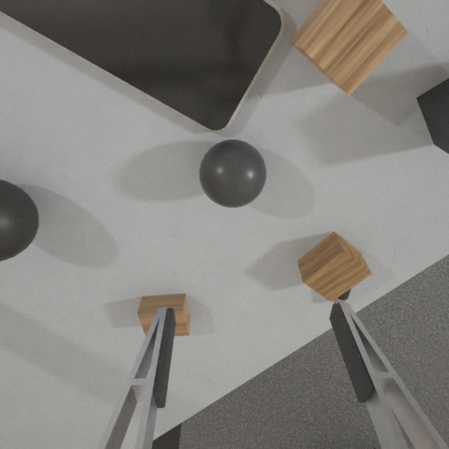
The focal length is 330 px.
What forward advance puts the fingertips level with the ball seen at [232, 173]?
approx. 9.0 cm
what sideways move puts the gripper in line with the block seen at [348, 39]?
5.0 cm right
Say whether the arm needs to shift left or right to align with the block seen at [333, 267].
right
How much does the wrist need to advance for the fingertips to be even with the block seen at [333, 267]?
approx. 10.1 cm
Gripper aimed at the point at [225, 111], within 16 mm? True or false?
false
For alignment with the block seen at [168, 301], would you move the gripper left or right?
left
